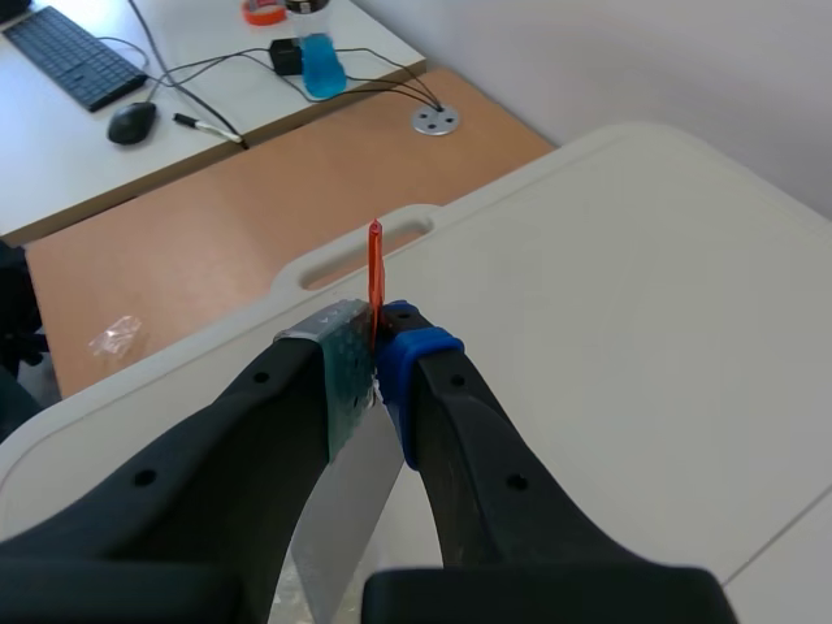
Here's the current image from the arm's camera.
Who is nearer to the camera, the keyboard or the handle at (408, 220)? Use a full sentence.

The nearer to the camera, of the keyboard and the handle at (408, 220), is the handle.

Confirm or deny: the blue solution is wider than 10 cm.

no

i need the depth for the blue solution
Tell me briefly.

The blue solution is at a depth of 81.0 cm.

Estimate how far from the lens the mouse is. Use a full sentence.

The distance from the camera to the mouse is 77.3 cm.

